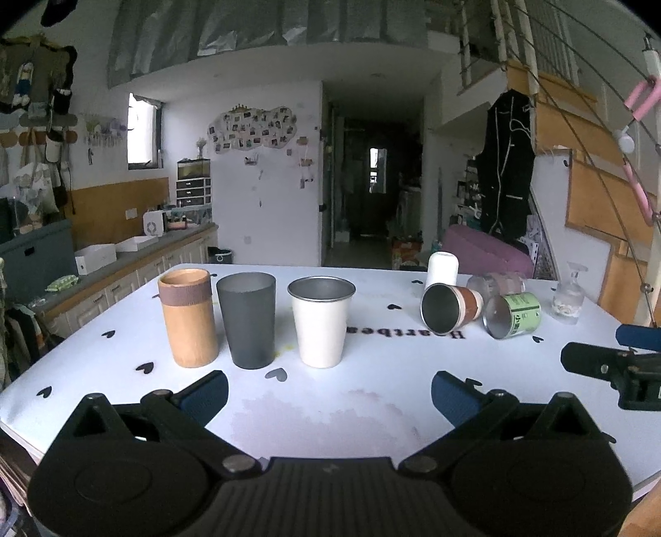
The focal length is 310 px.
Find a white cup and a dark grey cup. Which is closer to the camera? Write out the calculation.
White cup: at (444, 265), depth ≈ 54.5 cm
Dark grey cup: at (246, 295), depth ≈ 33.5 cm
Depths: 33.5 < 54.5
Answer: dark grey cup
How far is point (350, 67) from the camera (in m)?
1.958
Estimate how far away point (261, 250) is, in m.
3.057
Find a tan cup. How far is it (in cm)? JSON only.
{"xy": [184, 289], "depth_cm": 33.3}
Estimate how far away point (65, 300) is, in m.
1.107
